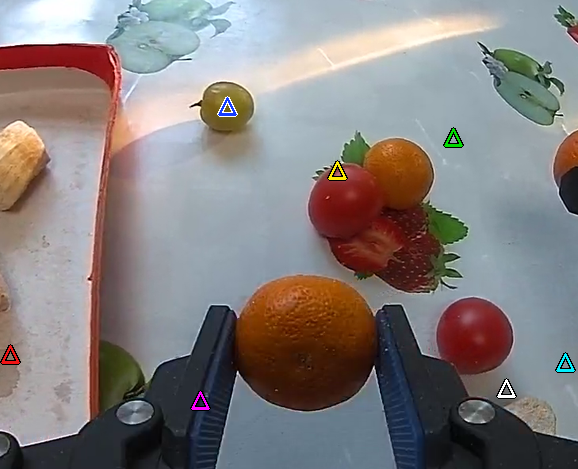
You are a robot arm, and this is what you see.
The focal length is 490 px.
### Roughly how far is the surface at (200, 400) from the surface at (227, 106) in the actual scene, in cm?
18 cm

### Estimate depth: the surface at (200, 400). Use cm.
9 cm

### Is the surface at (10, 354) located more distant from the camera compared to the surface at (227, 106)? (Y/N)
N

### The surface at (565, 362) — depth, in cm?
20 cm

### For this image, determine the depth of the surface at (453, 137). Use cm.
28 cm

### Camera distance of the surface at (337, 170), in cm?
21 cm

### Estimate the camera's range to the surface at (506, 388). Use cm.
19 cm

